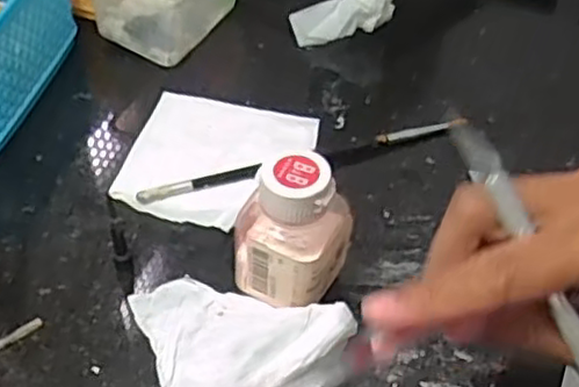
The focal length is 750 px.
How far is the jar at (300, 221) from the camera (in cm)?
33.0
